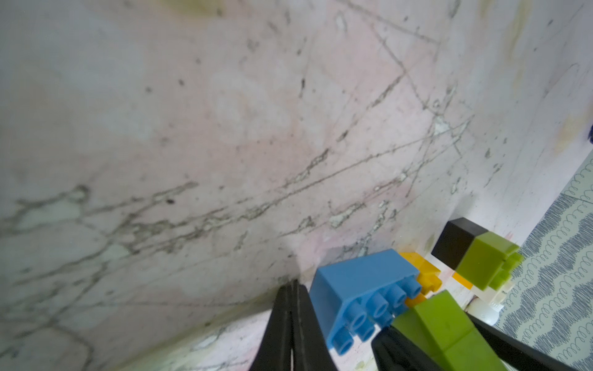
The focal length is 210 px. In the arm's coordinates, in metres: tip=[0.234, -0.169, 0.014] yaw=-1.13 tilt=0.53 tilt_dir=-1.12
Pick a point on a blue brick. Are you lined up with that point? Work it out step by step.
Blue brick: pixel (359, 291)
Spot straight below the gripper: (289, 293)
Error right in the image ≈ 0.025 m
Error up in the image ≈ 0.006 m
Image right, in the arm's axes = (cos(yaw), sin(yaw)) = (cos(-1.13), sin(-1.13)) = (0.427, -0.904)
Image up, in the arm's axes = (-sin(yaw), cos(yaw)) = (0.904, 0.427)
Move = error right × image right + error up × image up = 0.025 × (0.427, -0.904) + 0.006 × (0.904, 0.427) = (0.016, -0.020) m
New position = tip + move = (0.234, -0.169) + (0.016, -0.020) = (0.250, -0.189) m
Length of the move = √(0.016² + (-0.020)²) = 0.026 m
Lined up (within 0.02 m)? 0.026 ≥ 0.02, so no
